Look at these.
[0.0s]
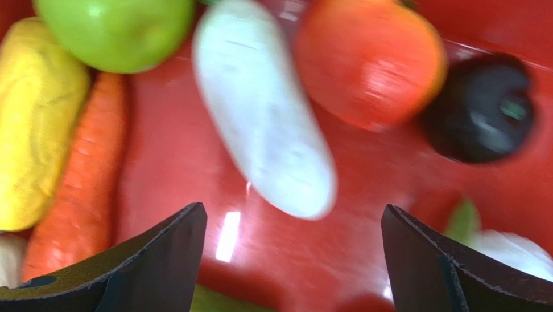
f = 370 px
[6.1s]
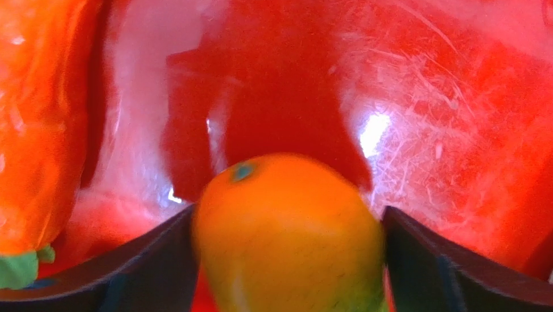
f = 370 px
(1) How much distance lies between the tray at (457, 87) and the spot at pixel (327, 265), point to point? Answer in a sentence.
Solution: The estimated distance from the spot at pixel (327, 265) to the tray at (457, 87) is 3.5 in.
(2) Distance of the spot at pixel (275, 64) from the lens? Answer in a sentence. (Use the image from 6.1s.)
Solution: Along the camera's viewing axis, the spot at pixel (275, 64) is 5.4 in out.
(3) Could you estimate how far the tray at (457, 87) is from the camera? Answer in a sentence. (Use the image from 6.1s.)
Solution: The tray at (457, 87) appears at a camera distance of 5.7 in.
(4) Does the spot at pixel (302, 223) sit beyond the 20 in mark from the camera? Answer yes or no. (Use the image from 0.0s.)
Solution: no
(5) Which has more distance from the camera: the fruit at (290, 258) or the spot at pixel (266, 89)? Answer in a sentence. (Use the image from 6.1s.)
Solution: Of the two, the spot at pixel (266, 89) and the fruit at (290, 258), the farther is the spot at pixel (266, 89).
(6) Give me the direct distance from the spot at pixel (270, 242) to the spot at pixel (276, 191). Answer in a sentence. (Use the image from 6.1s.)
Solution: Between the spot at pixel (270, 242) and the spot at pixel (276, 191), the distance is 0.7 in.
